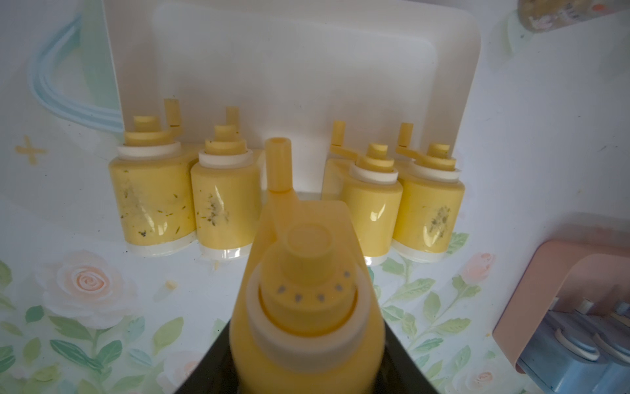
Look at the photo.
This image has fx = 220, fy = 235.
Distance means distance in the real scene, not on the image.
d(the spot at pixel x=264, y=321, the spot at pixel x=106, y=76) ... 23.6 cm
camera-to-spot at pixel x=214, y=46 distance ... 18.6 cm
the spot at pixel x=341, y=146 → the spot at pixel x=569, y=259 length ... 31.8 cm
3D dist the spot at pixel x=247, y=46 to the spot at pixel x=177, y=78 ... 6.6 cm
the spot at pixel x=247, y=46 z-depth ... 18.9 cm
farther of the spot at pixel x=264, y=321 and the spot at pixel x=569, y=259 ... the spot at pixel x=569, y=259
depth of the spot at pixel x=106, y=76 ... 18.6 cm
distance from camera to the spot at pixel x=341, y=146 ... 20.8 cm
